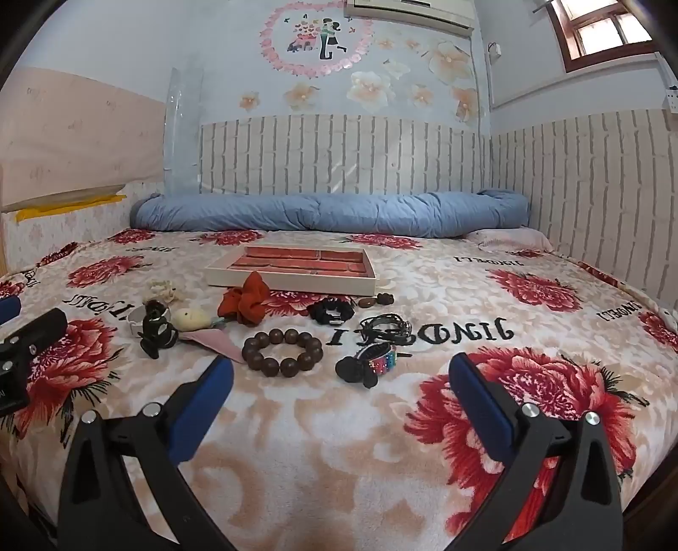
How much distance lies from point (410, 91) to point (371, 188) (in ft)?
2.211

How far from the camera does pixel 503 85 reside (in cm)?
101.8

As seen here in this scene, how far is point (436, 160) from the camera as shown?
4.482ft

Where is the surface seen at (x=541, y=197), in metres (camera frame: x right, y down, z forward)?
(0.955, -0.381, 0.920)

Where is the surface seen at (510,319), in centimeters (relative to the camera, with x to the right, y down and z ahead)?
(28.9, 7.1, 37.2)

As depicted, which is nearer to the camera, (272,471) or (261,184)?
(272,471)

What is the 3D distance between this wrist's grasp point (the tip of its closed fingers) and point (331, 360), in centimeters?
16.3

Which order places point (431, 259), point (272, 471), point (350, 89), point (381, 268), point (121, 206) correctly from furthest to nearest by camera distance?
point (350, 89), point (121, 206), point (431, 259), point (381, 268), point (272, 471)

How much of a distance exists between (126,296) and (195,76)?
1.627m

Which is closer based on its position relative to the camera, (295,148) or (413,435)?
(413,435)

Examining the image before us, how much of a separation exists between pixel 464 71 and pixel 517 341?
1742 millimetres

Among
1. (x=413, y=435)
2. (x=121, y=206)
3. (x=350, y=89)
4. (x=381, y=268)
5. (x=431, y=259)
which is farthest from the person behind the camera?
(x=350, y=89)

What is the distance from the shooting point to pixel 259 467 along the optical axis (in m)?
0.137

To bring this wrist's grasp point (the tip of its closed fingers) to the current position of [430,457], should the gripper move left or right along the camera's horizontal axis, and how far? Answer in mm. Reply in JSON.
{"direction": "right", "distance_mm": 65}

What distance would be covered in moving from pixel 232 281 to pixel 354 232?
2.230 ft

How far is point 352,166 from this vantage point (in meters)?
1.386

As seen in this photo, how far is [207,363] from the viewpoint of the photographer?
0.815 ft

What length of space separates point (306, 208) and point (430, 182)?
814 mm

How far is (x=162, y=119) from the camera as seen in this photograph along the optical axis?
1105 mm

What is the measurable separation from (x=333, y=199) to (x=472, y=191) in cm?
92.8

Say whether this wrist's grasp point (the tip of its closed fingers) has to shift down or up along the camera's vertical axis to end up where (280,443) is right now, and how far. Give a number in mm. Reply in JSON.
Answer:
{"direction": "down", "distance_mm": 84}

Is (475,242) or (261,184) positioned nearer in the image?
(475,242)

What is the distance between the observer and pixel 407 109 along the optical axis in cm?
126.6

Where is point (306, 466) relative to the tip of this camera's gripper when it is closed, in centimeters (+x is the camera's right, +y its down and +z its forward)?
(-2.4, 9.1, 1.3)

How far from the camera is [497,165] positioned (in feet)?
4.175

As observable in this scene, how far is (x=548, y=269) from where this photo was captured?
26.95 inches

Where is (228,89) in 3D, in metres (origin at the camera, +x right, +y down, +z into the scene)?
(-0.692, -1.169, 1.192)
